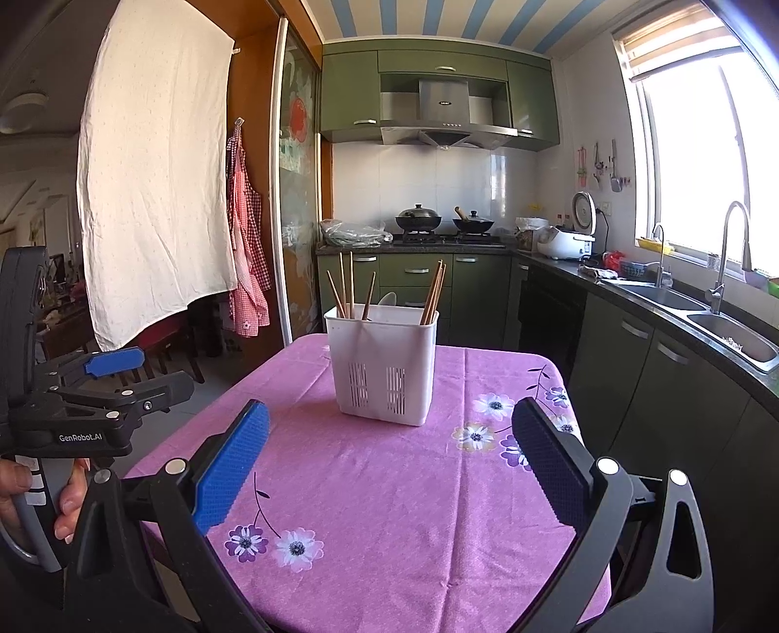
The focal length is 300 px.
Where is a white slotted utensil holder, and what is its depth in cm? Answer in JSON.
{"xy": [382, 363], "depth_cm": 38.3}
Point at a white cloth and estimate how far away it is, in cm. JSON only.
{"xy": [156, 195], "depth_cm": 78.5}
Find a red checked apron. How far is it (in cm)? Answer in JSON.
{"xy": [246, 234], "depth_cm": 127.1}
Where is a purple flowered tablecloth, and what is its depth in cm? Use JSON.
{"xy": [390, 487], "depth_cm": 30.6}
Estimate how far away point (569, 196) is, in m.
1.73
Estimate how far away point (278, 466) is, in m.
0.33
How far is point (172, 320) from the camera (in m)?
1.55
